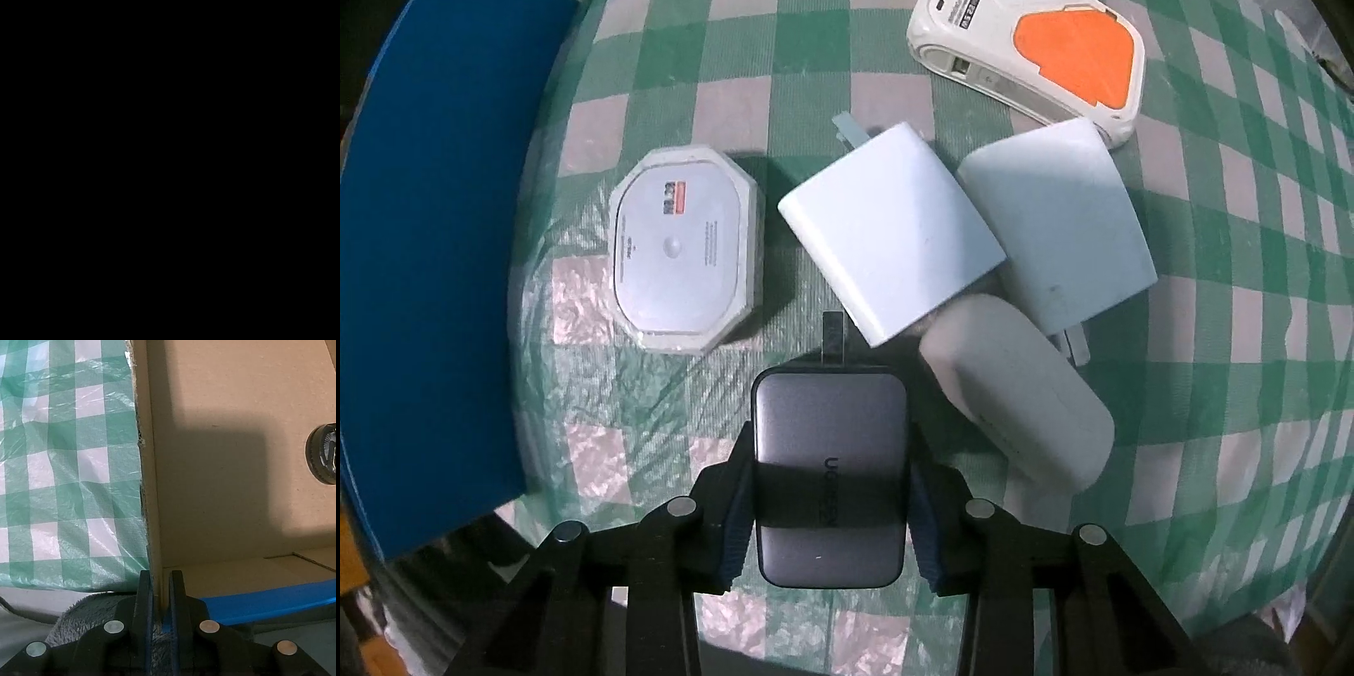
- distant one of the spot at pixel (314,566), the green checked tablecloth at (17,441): The green checked tablecloth at (17,441).
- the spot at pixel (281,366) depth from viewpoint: 21 centimeters.
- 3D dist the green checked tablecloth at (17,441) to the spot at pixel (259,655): 26 centimeters.
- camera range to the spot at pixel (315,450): 20 centimeters.
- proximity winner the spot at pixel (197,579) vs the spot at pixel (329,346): The spot at pixel (197,579).
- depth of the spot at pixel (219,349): 21 centimeters.
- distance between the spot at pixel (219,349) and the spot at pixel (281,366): 7 centimeters.
